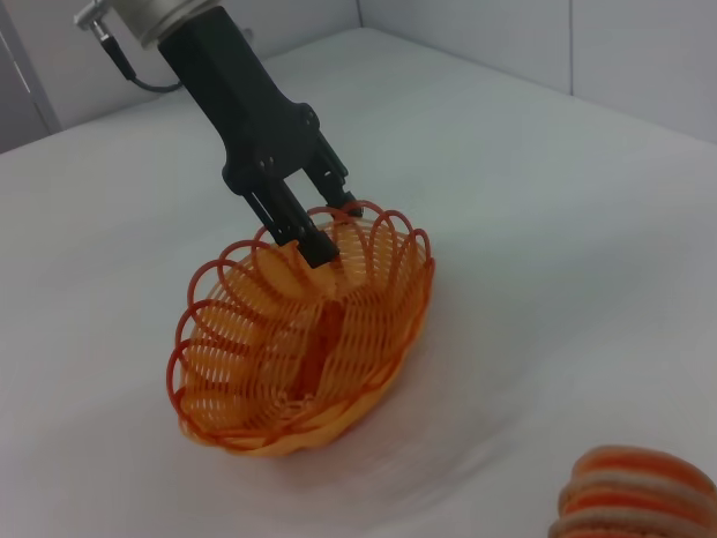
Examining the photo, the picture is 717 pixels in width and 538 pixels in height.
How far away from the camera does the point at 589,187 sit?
0.488 metres

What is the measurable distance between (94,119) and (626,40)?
57.1 cm

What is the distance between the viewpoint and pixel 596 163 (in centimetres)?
51.3

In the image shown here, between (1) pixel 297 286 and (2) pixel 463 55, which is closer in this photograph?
(1) pixel 297 286

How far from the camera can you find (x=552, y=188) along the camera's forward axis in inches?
19.51

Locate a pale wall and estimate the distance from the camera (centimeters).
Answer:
(513,39), 64.9 centimeters

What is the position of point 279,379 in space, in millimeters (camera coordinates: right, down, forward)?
(-42, 59, 376)

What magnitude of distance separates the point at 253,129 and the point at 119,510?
7.72 inches

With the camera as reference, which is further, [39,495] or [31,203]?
[31,203]

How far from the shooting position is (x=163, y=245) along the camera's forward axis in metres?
0.538

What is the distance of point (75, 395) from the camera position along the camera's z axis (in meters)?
0.411

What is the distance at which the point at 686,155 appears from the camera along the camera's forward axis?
0.496 m

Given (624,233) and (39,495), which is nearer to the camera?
(39,495)

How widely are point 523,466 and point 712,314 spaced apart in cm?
13.9

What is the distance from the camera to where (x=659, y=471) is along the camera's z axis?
0.837 ft

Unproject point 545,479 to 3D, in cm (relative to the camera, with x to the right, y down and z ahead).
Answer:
(8.1, 9.1, 30.2)

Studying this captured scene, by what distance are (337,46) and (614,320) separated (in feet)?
1.949

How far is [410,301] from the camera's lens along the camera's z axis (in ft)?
1.257
